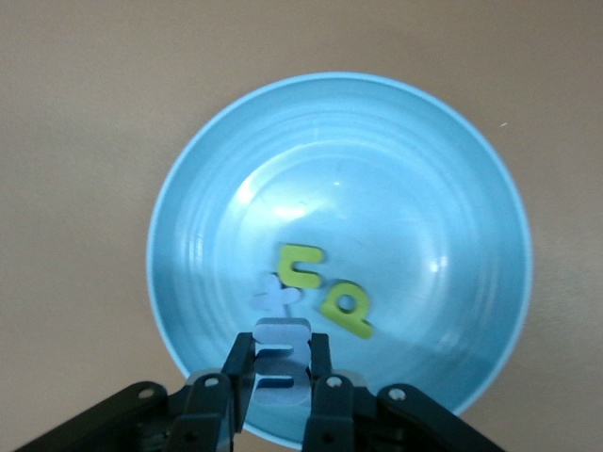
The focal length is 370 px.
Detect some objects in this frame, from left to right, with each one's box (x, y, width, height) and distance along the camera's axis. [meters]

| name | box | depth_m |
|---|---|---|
| blue plastic bowl | [147, 73, 385, 374] | 0.205 |
| green foam letter | [278, 244, 46, 44] | 0.206 |
| green foam letter | [320, 282, 53, 57] | 0.203 |

